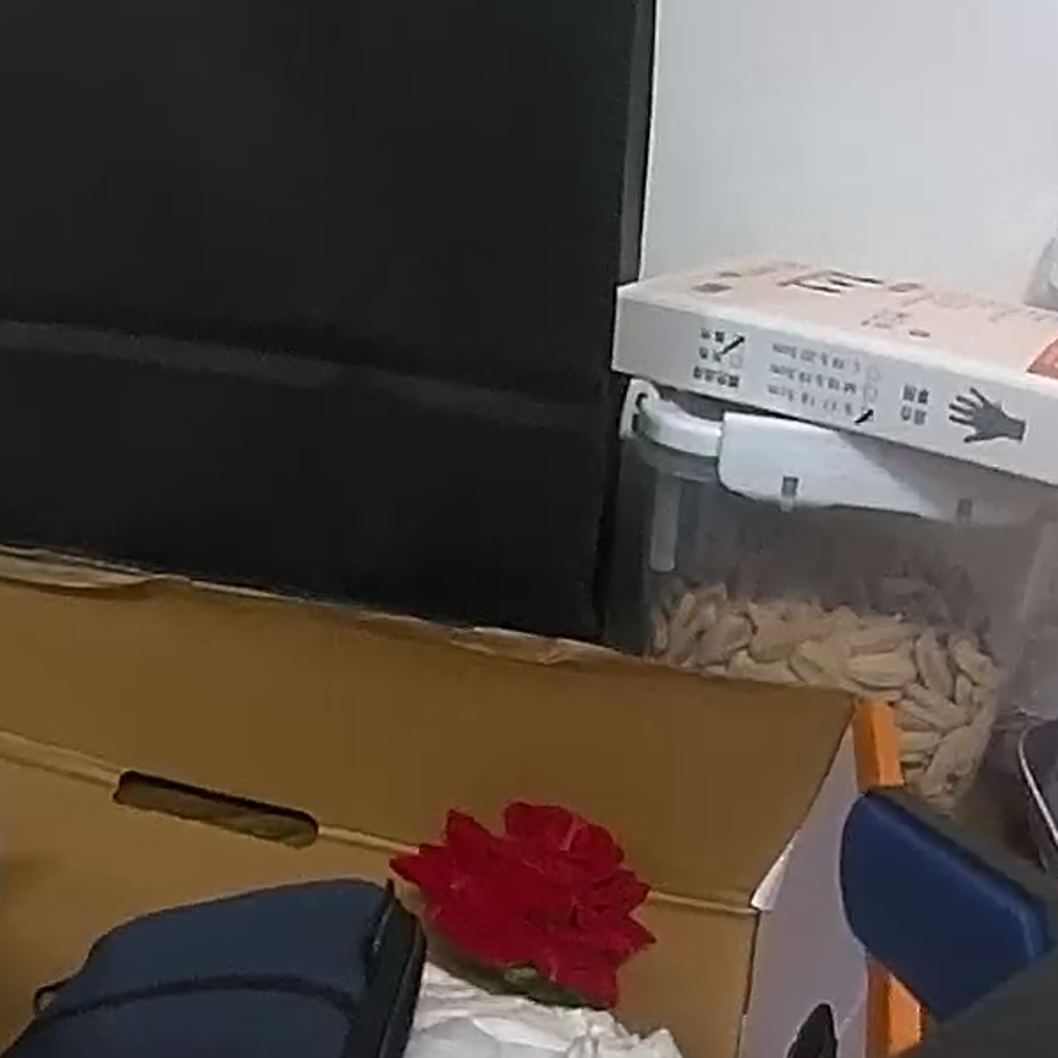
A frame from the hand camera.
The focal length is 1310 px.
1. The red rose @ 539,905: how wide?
A gripper closing on the red rose @ 539,905 needs an opening of about 5.2 cm.
